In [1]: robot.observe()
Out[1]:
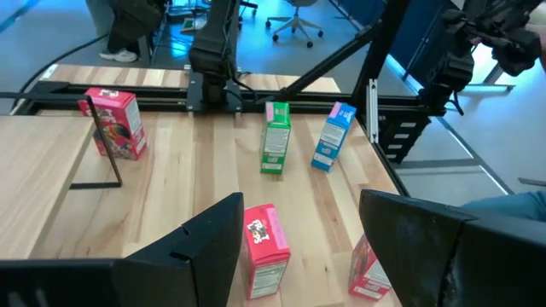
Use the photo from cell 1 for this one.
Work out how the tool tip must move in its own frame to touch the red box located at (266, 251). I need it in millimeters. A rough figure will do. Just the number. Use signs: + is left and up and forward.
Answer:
[21, -146, 154]
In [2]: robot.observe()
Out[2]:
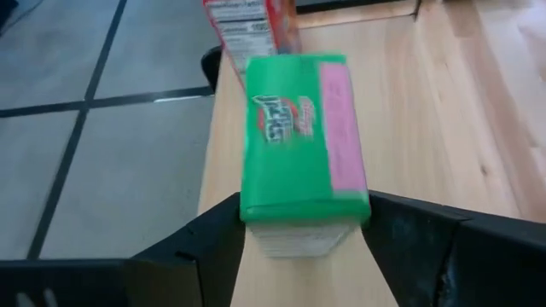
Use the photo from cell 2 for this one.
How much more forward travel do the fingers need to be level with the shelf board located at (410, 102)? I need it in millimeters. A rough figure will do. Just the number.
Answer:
140
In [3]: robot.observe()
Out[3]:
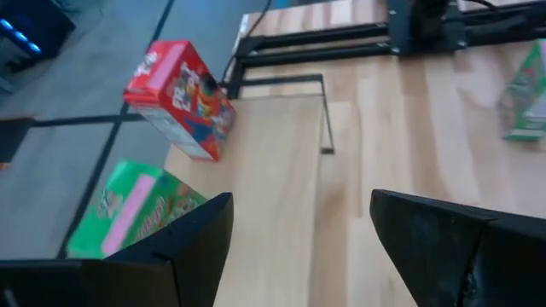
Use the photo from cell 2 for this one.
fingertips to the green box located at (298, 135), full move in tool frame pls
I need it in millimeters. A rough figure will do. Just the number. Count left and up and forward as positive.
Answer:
[2, 28, 1]
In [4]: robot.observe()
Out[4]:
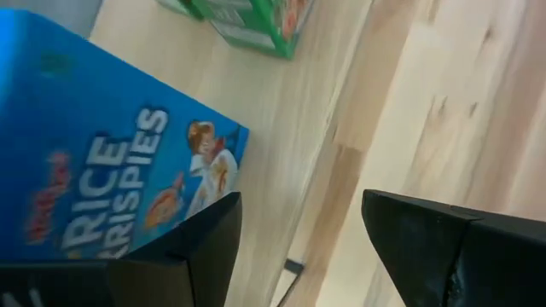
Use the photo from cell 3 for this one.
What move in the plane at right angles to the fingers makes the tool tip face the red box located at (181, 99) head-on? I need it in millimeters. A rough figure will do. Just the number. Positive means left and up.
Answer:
[101, 17]
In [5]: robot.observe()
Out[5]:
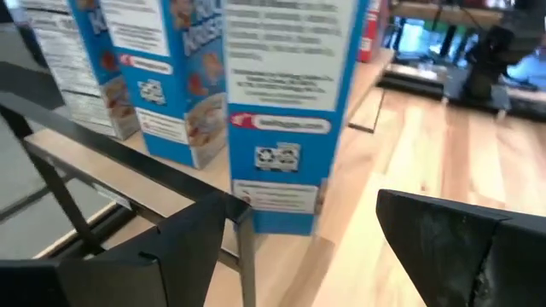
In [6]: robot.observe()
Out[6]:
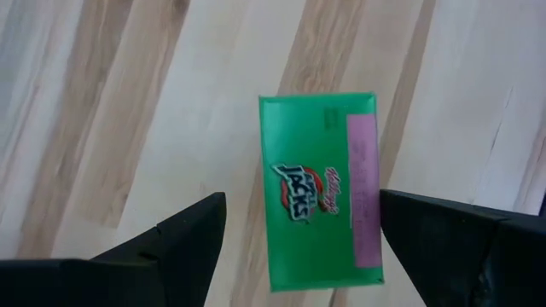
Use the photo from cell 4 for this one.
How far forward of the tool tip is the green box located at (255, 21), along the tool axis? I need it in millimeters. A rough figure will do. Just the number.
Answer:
45
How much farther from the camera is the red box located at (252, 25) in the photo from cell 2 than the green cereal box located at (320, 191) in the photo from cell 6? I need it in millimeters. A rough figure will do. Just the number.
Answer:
84
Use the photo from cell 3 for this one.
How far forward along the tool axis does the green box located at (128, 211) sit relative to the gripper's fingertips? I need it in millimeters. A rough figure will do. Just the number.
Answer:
67
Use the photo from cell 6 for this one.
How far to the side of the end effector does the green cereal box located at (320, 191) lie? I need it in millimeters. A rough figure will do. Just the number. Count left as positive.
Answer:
-5
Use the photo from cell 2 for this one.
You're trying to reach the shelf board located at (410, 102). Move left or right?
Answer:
right
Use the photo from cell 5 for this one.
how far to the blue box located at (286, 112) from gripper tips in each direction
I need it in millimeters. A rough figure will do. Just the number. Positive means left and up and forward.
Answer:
[6, 37, 1]
